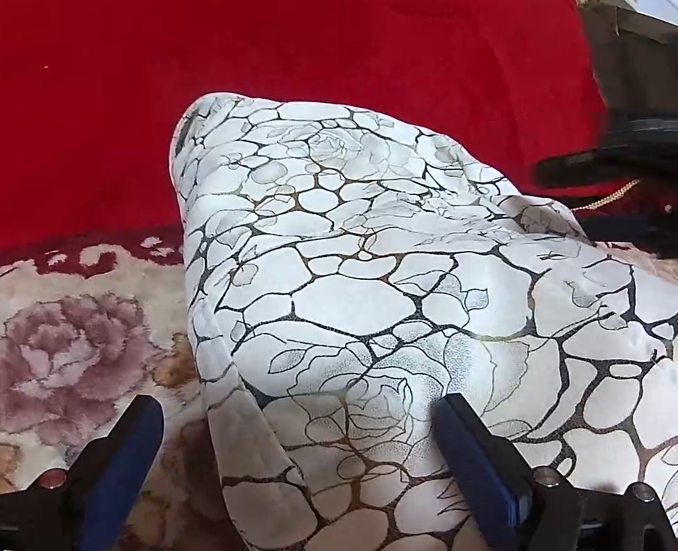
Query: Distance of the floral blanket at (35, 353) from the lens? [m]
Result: It's 0.208 meters away.
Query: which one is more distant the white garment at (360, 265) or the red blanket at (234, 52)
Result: Looks like the red blanket.
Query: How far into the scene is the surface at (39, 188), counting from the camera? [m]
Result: 0.338 meters, roughly.
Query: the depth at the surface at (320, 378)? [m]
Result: It's roughly 0.122 meters from the lens.
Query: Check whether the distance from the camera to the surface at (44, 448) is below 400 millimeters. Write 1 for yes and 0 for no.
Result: 1
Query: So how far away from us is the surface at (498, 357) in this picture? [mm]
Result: I'd say 125 millimeters.
